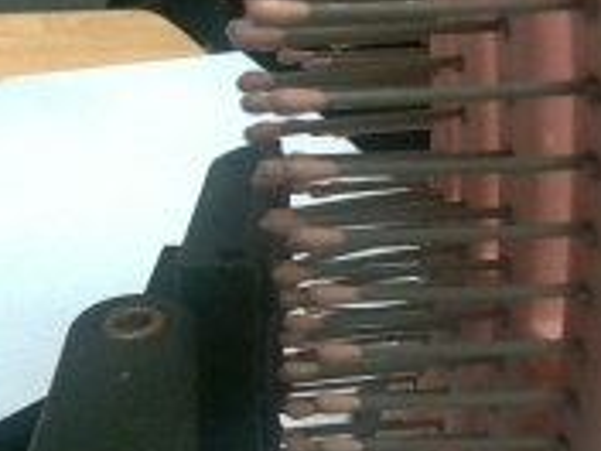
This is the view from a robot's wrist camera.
[request] Okay, the surface at [541, 445] versus the surface at [138, 244]: which one's closer to the camera?
a: the surface at [138, 244]
b: the surface at [541, 445]
[reply] b
[request] In this picture, how far from the camera is the surface at [257, 374]?
a: 8.0 cm
b: 4.6 cm
[reply] a
[request] Tell me the distance from the viewpoint to the surface at [145, 244].
a: 36.0 cm
b: 115.0 cm
c: 64.4 cm
d: 205.5 cm
[reply] a
[request] Can you tell how far the surface at [537, 42] is from the camera?
a: 9.3 cm
b: 21.8 cm
c: 14.2 cm
d: 6.0 cm
[reply] d
[request] What's the range from the camera to the surface at [431, 445]?
a: 7.5 cm
b: 3.6 cm
[reply] a
